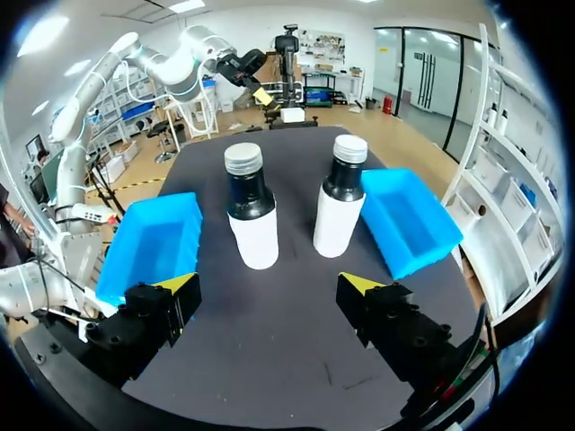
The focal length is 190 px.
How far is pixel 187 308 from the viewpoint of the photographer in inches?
3.26

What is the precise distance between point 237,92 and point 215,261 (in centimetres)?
418.9

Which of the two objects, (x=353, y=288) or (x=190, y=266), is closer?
(x=353, y=288)

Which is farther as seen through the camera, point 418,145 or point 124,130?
point 124,130

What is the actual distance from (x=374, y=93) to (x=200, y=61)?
5083mm

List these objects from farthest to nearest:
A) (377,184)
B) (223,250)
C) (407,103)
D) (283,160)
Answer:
(407,103), (283,160), (377,184), (223,250)

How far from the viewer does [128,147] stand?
7.409 feet

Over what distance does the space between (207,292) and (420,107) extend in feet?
14.156

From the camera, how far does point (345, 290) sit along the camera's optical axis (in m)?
0.096

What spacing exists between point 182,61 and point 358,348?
72.0 centimetres

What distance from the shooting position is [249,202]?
208mm

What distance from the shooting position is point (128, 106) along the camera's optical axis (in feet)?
9.376

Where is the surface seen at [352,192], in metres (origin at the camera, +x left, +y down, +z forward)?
(-0.094, -0.022, 0.222)

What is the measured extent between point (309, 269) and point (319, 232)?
65mm

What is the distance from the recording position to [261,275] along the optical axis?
29.7 cm

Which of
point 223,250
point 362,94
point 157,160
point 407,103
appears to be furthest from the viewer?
point 362,94

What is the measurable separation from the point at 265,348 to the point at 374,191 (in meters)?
0.389

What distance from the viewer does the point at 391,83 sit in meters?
3.037

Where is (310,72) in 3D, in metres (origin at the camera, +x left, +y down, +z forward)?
(-0.722, -2.976, 3.263)

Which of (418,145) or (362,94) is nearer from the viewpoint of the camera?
(418,145)

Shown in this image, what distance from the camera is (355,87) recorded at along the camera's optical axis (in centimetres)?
364.0

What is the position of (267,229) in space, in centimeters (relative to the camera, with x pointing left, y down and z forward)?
(1.2, 2.4, 23.9)

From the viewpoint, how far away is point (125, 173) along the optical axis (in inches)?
81.68
